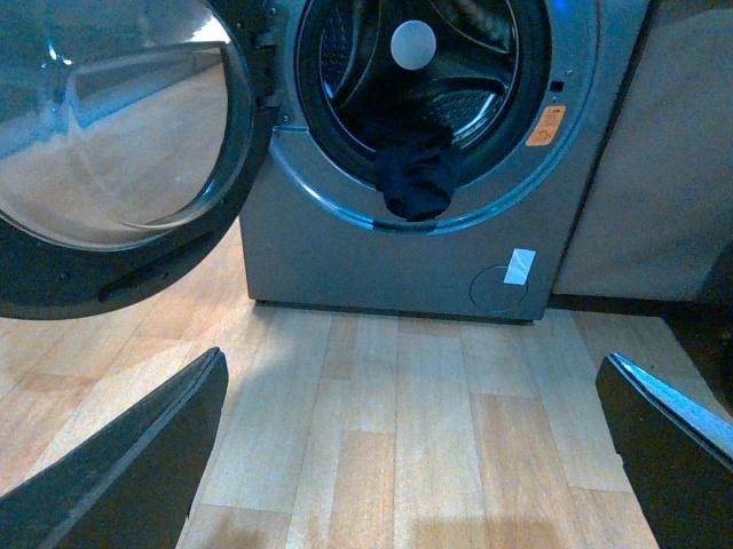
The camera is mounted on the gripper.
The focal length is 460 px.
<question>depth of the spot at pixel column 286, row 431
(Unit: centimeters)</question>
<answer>75.8 cm.</answer>
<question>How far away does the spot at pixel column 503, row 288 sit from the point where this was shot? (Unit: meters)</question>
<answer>0.946 m.</answer>
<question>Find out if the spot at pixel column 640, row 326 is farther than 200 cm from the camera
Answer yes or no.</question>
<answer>No.</answer>
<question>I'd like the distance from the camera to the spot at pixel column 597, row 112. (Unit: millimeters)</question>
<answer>731 mm.</answer>
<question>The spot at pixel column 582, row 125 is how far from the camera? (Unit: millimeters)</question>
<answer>741 mm.</answer>
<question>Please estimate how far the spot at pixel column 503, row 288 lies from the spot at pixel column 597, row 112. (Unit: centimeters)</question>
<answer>37.0 cm.</answer>
